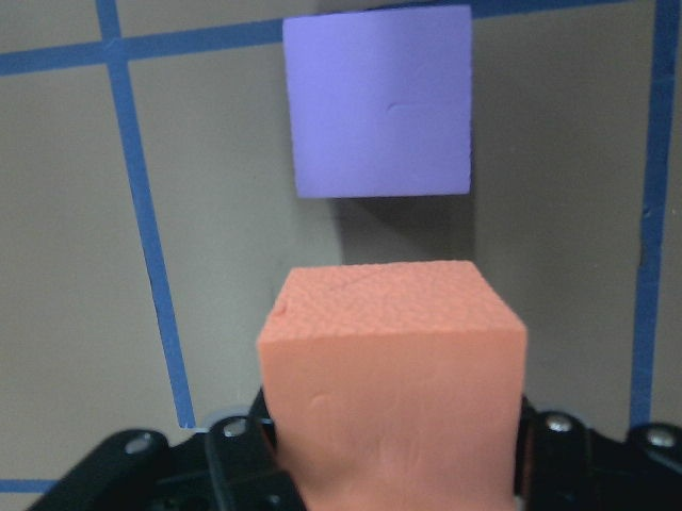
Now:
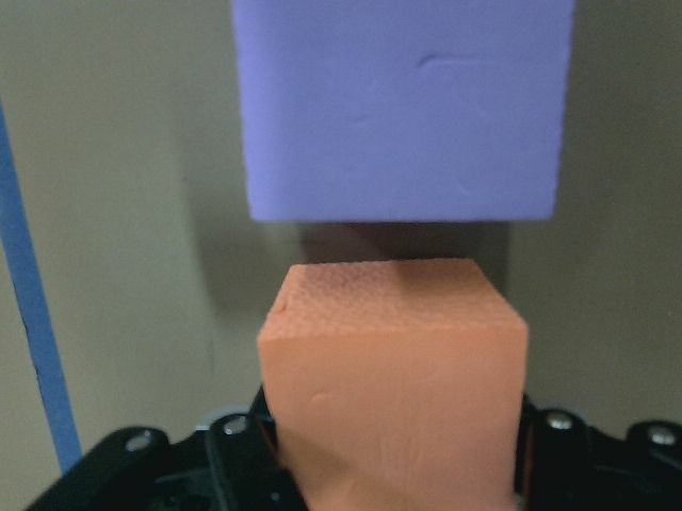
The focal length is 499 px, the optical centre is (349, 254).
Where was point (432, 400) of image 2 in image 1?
moved
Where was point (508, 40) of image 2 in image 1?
[436, 93]
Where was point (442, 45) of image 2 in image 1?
[400, 97]
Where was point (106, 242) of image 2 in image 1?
[201, 220]
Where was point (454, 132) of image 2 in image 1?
[409, 145]
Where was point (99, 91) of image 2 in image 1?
[198, 120]
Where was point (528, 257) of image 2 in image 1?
[489, 226]
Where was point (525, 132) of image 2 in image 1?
[450, 143]
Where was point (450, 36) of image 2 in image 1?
[404, 92]
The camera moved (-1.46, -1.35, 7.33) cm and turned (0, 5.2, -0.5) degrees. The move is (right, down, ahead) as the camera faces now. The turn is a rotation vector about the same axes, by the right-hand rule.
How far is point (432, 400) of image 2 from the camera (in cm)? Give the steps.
In image 1: it moved, so can't triangulate
Depth ≈ 11.1 cm
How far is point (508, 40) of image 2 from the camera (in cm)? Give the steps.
In image 1: (436, 93)
Lens distortion: small
Without the rotation = (436, 93) rotated by (0, -5.2, 0.5) degrees = (391, 95)
Shift in x = 391 − 508 = -117 px
Pixels from centre = 391 − 349 = 42 px
Depth = (focal length × move right − pixels from centre × move ahead) ÷ shift = (499 × (-1.46) − 42 × 7.33) ÷ (-117) = (-728.54 − 307.86) ÷ (-117) = -1036.4 ÷ (-117) = 8.9 cm
